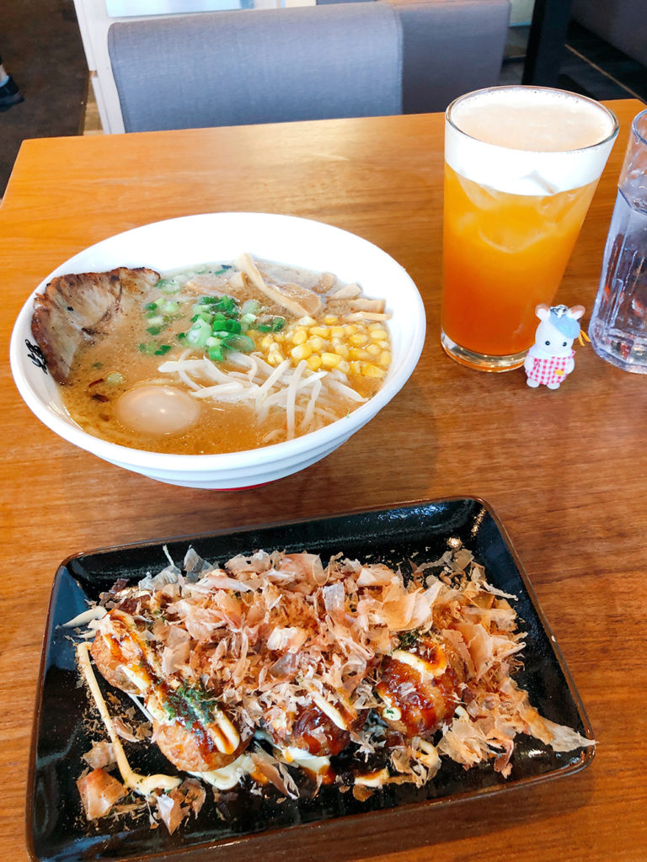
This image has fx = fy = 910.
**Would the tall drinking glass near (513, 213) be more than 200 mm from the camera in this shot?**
Yes.

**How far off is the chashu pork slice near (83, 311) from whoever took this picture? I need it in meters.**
Estimated at 0.476 m.

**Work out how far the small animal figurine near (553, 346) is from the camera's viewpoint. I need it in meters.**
Roughly 0.460 m.

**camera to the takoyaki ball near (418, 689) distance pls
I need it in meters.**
Estimated at 0.338 m.

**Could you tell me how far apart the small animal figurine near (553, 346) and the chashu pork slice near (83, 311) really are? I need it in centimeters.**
About 24.4 cm.

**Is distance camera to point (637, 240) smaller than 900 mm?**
Yes.

